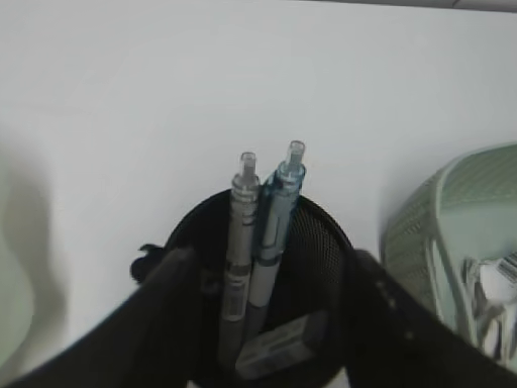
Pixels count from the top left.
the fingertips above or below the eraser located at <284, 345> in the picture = above
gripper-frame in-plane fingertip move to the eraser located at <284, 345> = right by 0.007 m; down by 0.070 m
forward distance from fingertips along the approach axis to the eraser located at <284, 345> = 0.062 m
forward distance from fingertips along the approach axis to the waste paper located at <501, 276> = 0.169 m
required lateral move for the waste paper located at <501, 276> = right
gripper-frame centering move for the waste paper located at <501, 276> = right by 0.150 m; down by 0.112 m
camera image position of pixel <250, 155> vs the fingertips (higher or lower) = higher
